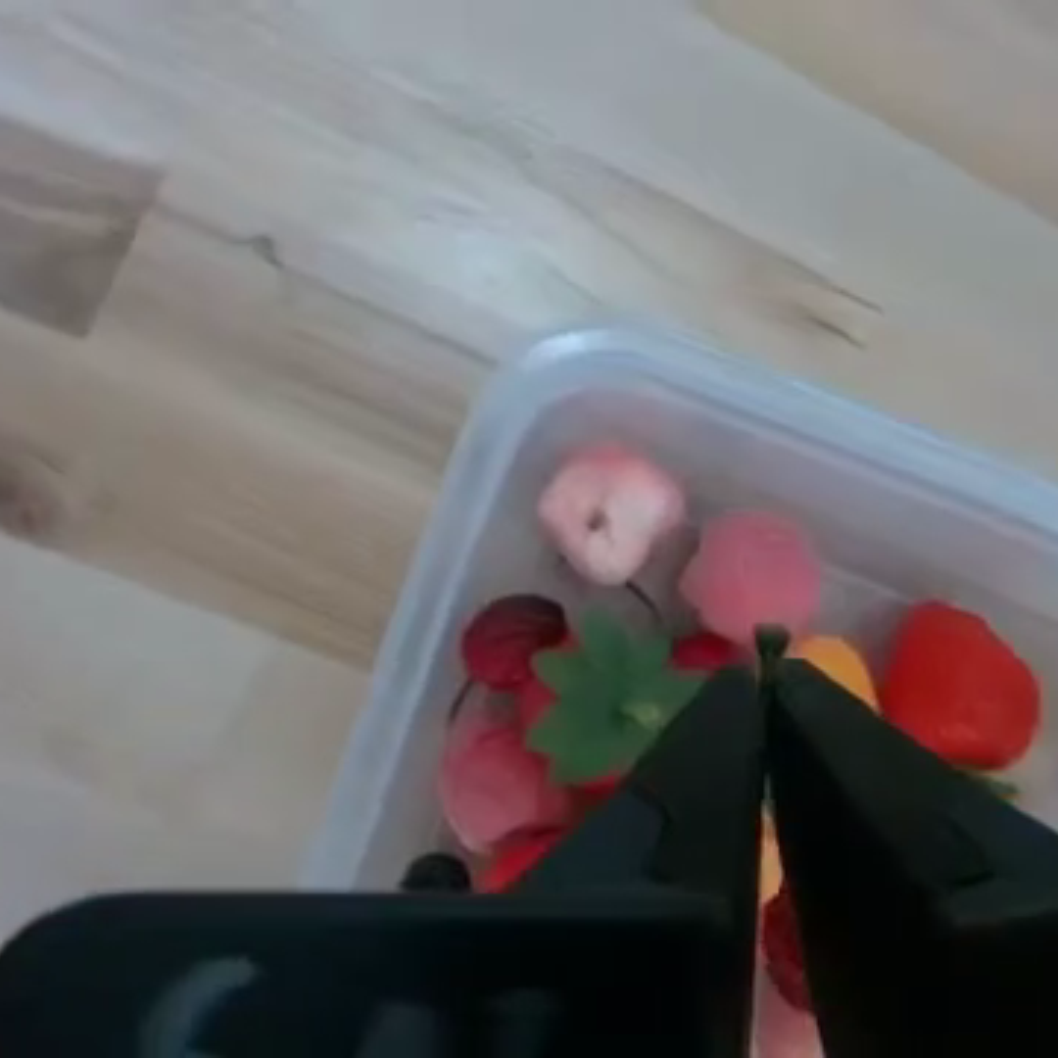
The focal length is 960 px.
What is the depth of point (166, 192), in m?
0.20
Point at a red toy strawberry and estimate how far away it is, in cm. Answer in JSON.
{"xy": [959, 677], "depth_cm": 21.5}
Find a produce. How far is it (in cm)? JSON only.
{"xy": [750, 577], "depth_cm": 20.5}
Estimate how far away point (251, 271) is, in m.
0.21
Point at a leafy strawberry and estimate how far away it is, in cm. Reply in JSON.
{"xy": [612, 677], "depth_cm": 19.4}
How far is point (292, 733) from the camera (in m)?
0.21
